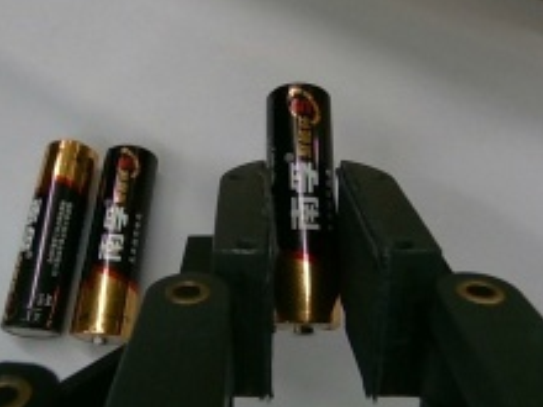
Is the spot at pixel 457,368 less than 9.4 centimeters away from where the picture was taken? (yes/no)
Yes
